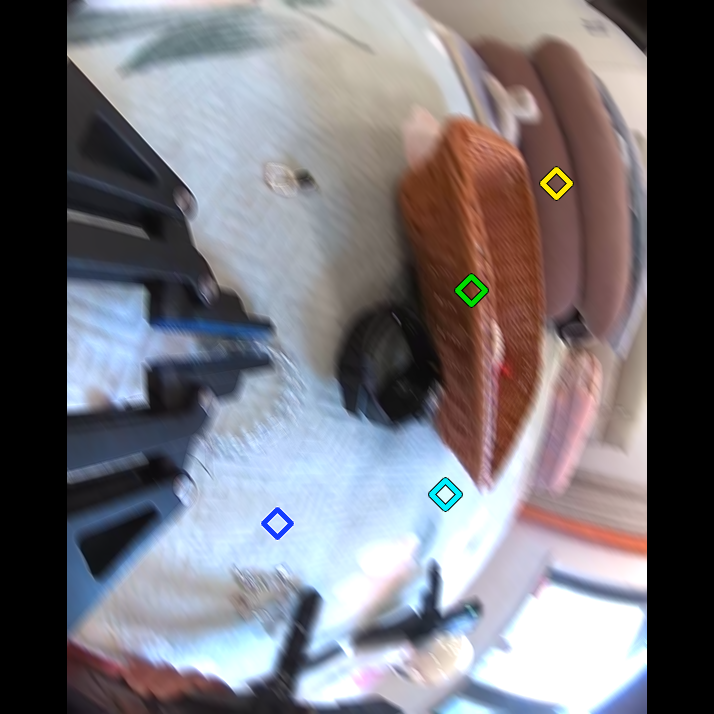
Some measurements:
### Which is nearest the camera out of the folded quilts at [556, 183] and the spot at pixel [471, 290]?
It's the spot at pixel [471, 290].

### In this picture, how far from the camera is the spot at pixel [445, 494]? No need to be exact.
318 mm from the camera.

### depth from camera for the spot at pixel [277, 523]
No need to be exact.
That's 152 mm.

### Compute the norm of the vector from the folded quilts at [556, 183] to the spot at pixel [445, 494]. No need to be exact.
Somewhere around 540 mm.

